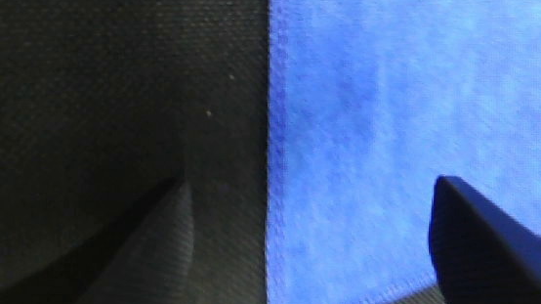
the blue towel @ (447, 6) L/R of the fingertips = Right
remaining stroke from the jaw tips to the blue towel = 0.057 m
